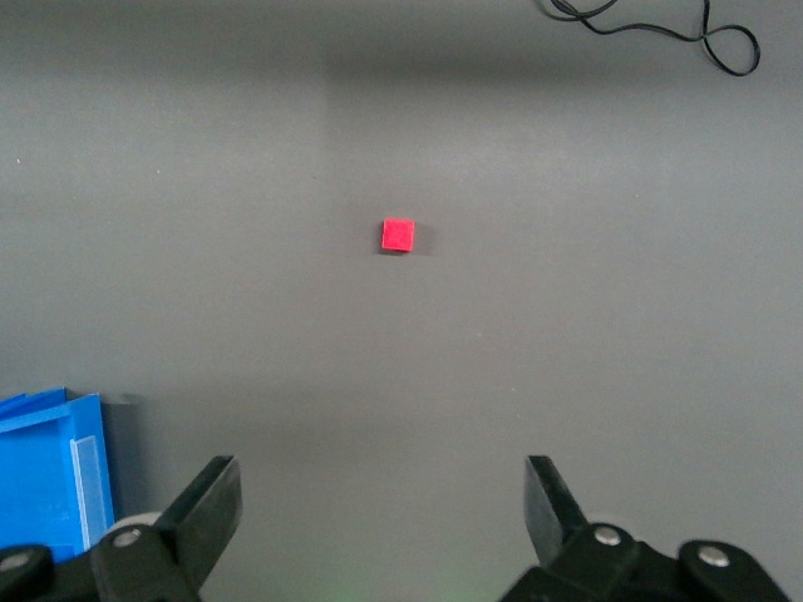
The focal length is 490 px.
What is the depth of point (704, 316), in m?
0.62
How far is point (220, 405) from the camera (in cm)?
65.0
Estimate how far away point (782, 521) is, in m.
0.66
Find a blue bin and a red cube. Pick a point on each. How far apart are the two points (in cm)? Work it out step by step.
Blue bin: at (54, 469), depth: about 64.4 cm
Red cube: at (397, 231), depth: about 59.0 cm
Difference in the image plane: about 55.5 cm
Depth difference = 64.4 - 59.0 = 5.4 cm
Total distance = sqrt(difference in the image plane^2 + depth difference^2) = sqrt(55.5^2 + 5.4^2) = 55.8 cm
